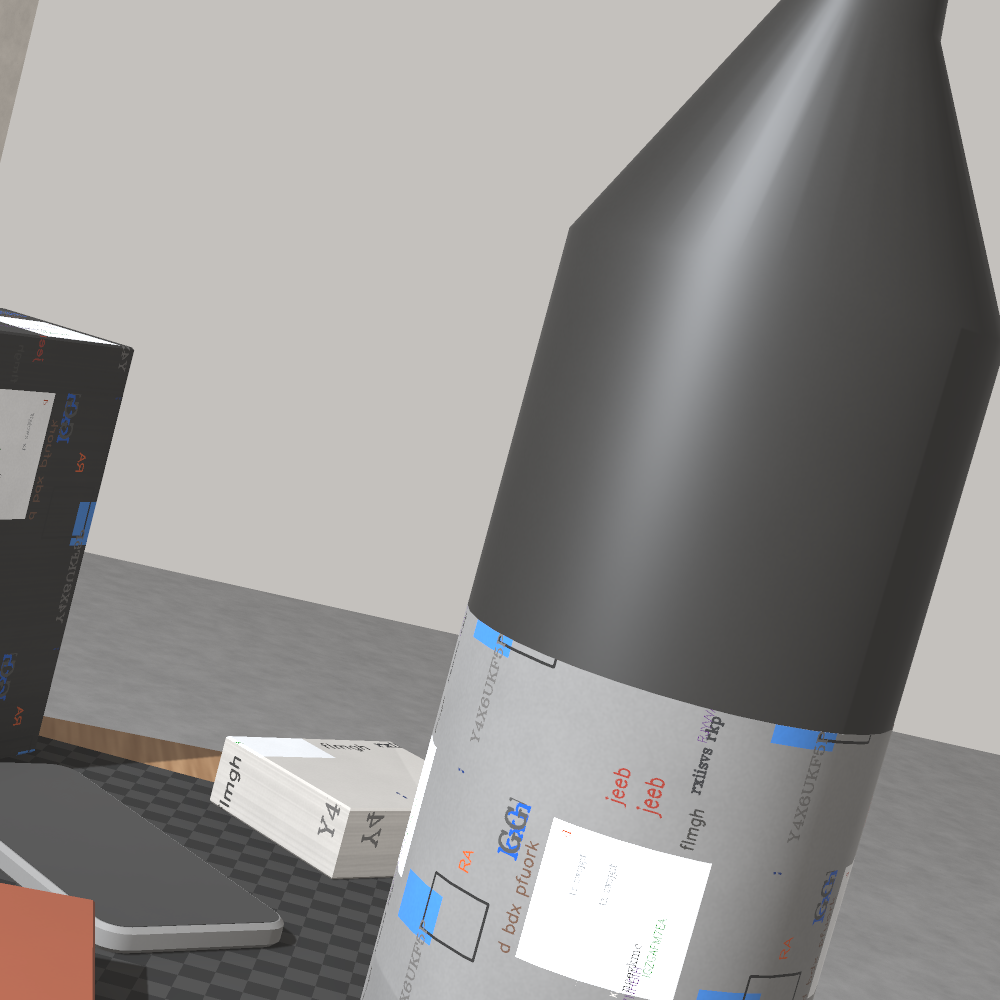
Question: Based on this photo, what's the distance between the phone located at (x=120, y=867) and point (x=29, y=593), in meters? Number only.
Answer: 0.134

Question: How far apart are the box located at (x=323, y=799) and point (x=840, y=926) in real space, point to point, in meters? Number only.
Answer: 2.888

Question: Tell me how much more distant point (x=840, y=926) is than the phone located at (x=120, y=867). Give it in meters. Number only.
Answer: 2.819

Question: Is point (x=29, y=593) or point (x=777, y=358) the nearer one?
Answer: point (x=777, y=358)

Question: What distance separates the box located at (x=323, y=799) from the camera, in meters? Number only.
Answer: 0.714

